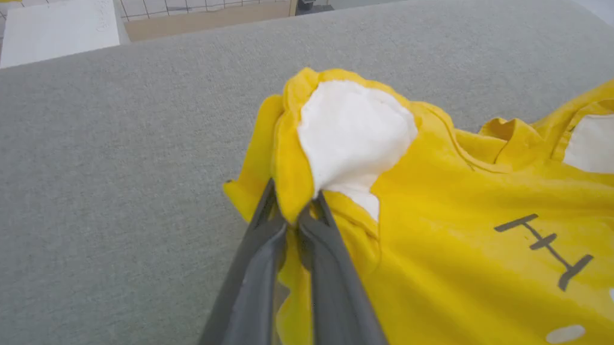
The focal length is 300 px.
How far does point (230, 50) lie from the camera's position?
0.920 feet

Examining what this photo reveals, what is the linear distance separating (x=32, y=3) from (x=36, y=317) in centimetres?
75.0

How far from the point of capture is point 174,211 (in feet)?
0.621

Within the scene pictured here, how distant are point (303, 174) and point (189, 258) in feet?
0.405

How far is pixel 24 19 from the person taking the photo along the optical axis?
1.770 ft

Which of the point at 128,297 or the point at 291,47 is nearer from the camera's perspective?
the point at 128,297

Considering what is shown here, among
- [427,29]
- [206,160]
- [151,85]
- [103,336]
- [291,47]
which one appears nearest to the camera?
[103,336]

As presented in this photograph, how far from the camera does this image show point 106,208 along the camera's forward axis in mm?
182

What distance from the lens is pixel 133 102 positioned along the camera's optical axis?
0.748 feet

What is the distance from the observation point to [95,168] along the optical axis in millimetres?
194

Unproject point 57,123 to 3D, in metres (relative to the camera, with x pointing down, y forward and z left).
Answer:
(-0.038, 0.207, 0.194)

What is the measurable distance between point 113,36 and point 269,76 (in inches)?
19.74

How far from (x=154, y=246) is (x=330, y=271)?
0.492ft

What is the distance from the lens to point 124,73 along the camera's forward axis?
0.244m

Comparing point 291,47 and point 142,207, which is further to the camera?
point 291,47

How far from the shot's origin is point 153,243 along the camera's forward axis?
177 mm

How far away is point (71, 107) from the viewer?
217 mm

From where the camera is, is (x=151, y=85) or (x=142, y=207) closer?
(x=142, y=207)

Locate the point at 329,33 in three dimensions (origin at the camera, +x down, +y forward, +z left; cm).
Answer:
(-15.1, 31.7, -2.5)

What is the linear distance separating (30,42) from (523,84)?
2.698 feet

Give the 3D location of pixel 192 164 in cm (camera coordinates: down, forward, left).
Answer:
(-0.6, 20.8, 8.4)

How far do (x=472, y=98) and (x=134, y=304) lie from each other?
0.326 meters

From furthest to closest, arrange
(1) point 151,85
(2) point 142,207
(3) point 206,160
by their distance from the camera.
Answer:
1. (1) point 151,85
2. (3) point 206,160
3. (2) point 142,207
